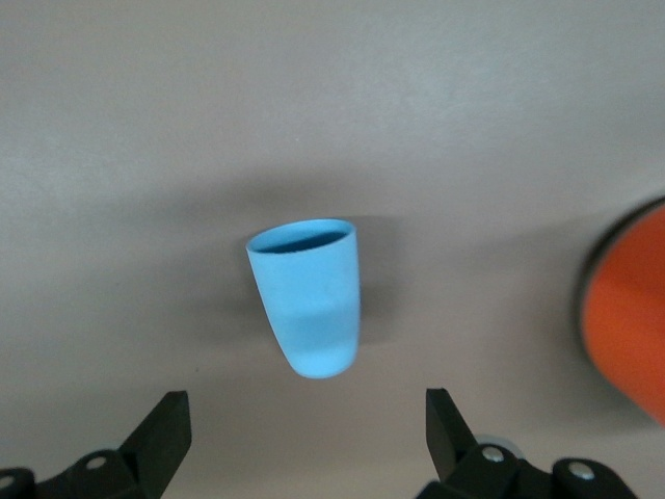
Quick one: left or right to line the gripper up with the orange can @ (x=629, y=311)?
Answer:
right
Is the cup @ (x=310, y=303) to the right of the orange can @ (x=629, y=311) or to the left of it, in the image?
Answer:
left
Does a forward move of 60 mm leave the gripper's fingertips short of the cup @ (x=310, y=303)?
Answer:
yes
